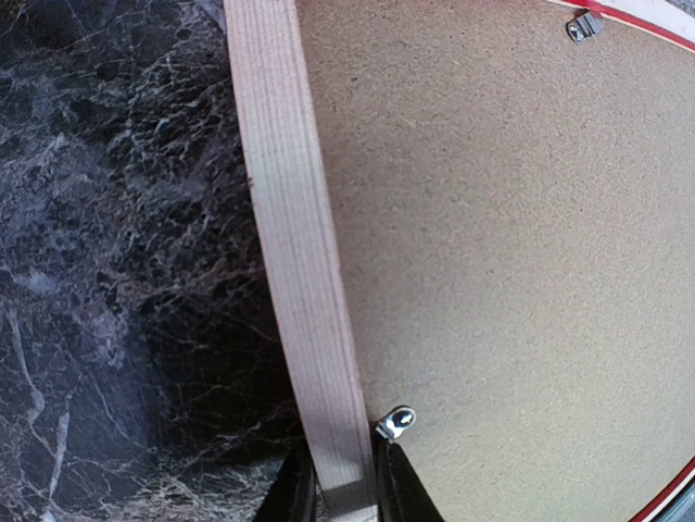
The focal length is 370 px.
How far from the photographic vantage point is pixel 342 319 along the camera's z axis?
0.083 meters

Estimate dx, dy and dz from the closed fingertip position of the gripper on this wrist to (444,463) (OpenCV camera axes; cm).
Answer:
(3.3, 1.3, 1.6)

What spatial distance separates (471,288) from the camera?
10.0 cm

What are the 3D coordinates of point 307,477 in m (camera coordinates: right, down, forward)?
(-0.007, 0.051, 0.078)

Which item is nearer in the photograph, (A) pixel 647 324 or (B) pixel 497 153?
(B) pixel 497 153

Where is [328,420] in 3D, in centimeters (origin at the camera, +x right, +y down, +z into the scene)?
(-0.2, 3.7, 8.4)

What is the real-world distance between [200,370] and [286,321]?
3.2 cm

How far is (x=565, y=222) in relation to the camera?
0.340 feet

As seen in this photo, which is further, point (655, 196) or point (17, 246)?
point (655, 196)

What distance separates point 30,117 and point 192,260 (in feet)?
0.202

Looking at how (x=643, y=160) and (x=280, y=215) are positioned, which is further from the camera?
(x=643, y=160)

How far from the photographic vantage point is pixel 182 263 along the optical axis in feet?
0.285

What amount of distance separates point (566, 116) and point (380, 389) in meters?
0.103

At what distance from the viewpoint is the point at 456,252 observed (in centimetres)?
9.8

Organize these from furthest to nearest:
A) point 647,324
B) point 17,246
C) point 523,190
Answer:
point 647,324
point 523,190
point 17,246

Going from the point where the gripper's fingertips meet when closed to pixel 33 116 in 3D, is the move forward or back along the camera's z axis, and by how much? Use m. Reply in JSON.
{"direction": "back", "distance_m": 0.022}

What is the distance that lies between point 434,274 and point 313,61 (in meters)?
0.064

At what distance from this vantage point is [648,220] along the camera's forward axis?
0.372 feet

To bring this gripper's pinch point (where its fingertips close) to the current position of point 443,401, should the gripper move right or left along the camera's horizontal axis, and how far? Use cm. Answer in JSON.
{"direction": "right", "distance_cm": 2.9}

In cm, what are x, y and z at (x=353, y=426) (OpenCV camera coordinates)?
(0.4, 4.0, 8.5)

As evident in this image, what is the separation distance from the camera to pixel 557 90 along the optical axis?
97mm

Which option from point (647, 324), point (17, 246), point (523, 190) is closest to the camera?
point (17, 246)

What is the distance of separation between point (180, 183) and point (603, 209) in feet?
0.435

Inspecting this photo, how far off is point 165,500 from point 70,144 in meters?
0.111

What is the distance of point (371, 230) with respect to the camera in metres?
0.093

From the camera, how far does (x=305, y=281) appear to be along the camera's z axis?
81 millimetres

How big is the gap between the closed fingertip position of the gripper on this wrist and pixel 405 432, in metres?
0.021
